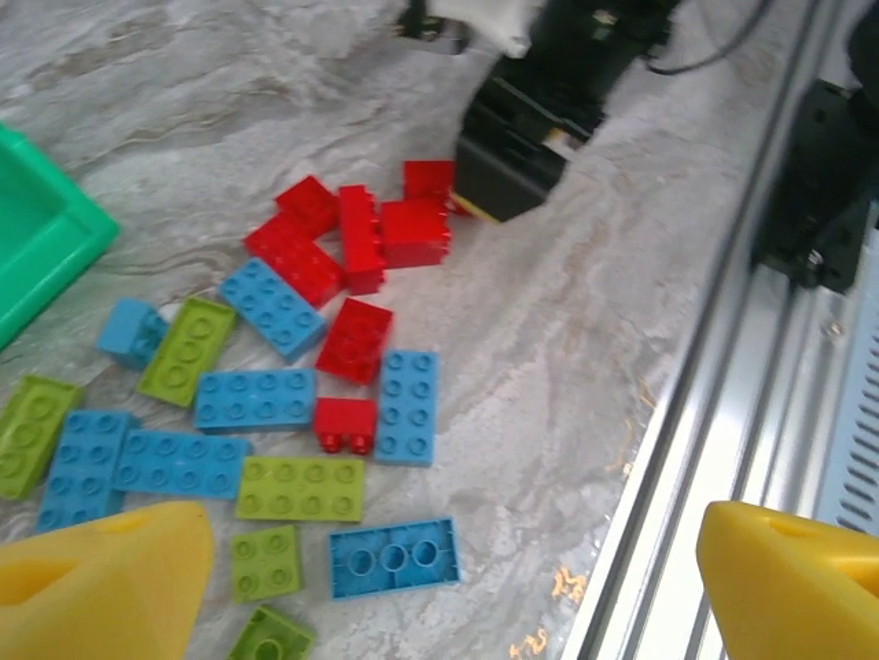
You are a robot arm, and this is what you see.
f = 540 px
To bring the lime green brick located at 190,347 horizontally closer to the blue brick located at 414,556, is moving it leftward in the image the wrong way? -> yes
Suppose a half-photo thumbnail must include the lime green brick located at 190,347. Which half, left or right, should it show? -> left
Switching this landscape shot to portrait by rotating it 90 degrees to the right, is the lime green lego located at 282,488 above or below the blue brick located at 414,556? -> above
If I nudge the lime green lego located at 282,488 horizontally to decrease its separation from the gripper, does it move right or left? -> right
